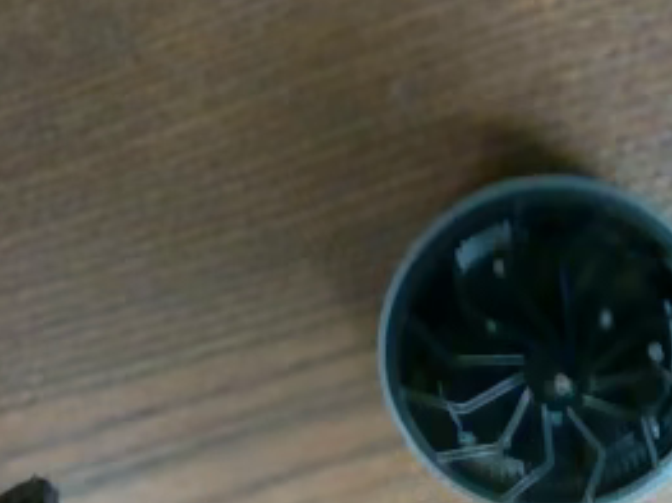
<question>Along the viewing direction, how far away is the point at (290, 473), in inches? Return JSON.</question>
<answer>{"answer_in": 6.2}</answer>
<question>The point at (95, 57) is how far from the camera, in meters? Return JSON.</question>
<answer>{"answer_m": 0.153}</answer>
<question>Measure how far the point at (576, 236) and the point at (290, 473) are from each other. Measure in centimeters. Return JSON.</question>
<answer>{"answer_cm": 7.2}</answer>
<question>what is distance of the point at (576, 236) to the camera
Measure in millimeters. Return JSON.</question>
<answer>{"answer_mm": 118}</answer>
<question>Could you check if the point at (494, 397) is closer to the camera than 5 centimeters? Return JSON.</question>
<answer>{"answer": false}</answer>
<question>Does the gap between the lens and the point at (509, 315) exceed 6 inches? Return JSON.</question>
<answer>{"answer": false}</answer>
